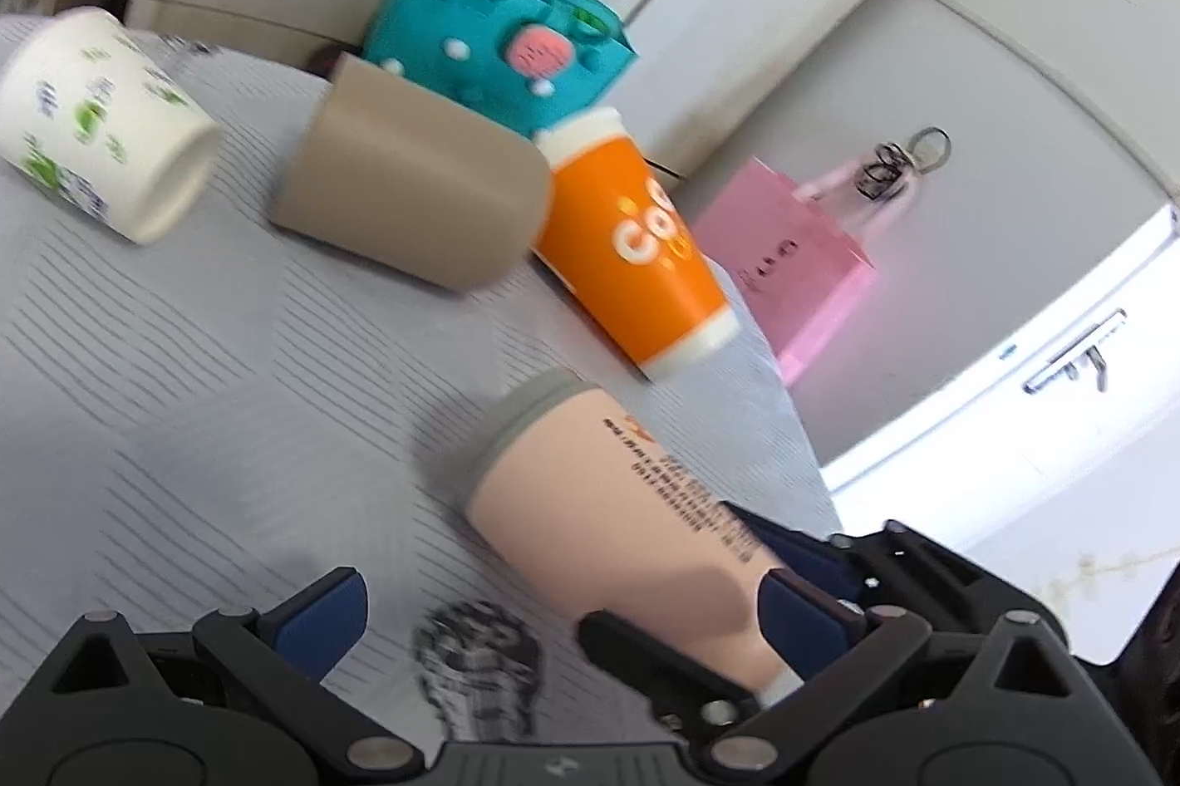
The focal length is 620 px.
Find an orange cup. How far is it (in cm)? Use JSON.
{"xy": [617, 240], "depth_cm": 29.2}
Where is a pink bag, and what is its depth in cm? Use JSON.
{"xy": [801, 274], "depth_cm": 85.8}
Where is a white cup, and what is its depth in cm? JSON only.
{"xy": [86, 116], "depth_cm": 13.9}
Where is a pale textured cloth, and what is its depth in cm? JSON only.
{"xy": [197, 420], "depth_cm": 17.1}
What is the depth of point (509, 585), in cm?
21.2
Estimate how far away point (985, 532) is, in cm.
139.7
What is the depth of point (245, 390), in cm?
18.7
